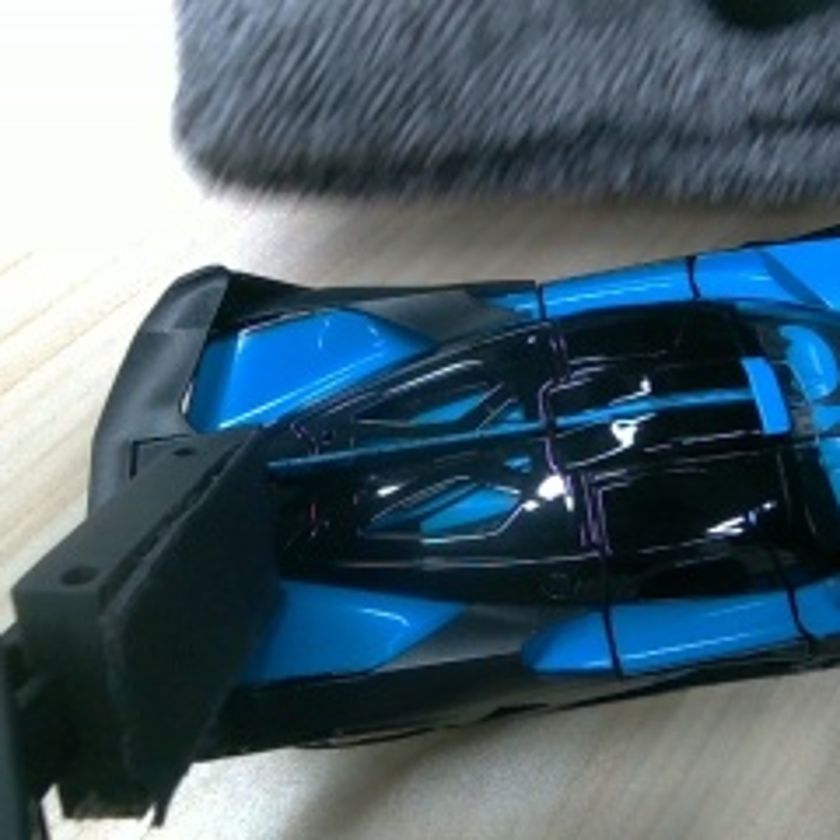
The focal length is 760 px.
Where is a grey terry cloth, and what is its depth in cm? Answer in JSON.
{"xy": [351, 96], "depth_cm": 12.2}
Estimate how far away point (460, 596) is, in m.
0.088
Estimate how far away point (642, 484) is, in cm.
9.0
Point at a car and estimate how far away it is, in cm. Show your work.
Position in the image: (565, 449)
Edges: (589, 275), (627, 694)
Size in the image = √((627 - 589)² + (694 - 275)²) = 421 px
Real size ≈ 5.5 cm
Distance from the camera = focal length · real size / size in the image = 760 · 5.5 / 421 = 9.9 cm
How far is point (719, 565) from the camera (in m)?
0.089
